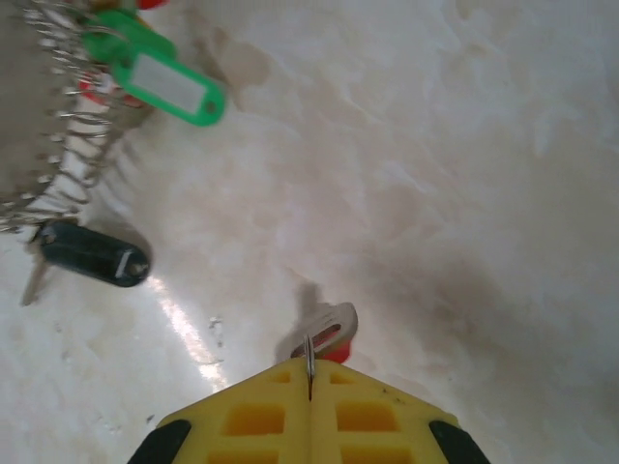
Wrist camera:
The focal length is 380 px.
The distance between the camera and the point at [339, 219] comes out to 172 millimetres.
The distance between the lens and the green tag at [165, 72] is 163 millimetres.
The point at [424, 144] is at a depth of 169 millimetres.
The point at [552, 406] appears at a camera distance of 152 millimetres.
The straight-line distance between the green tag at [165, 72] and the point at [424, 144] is 117 millimetres.
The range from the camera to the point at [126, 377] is 183 millimetres.
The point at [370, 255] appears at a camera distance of 169 millimetres.
